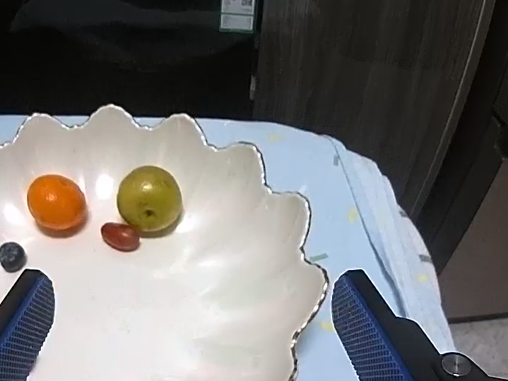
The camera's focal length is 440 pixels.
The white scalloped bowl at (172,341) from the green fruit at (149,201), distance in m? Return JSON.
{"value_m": 0.099}
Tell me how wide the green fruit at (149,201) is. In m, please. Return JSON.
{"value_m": 0.047}
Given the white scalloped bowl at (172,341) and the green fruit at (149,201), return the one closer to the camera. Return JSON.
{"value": "white scalloped bowl"}
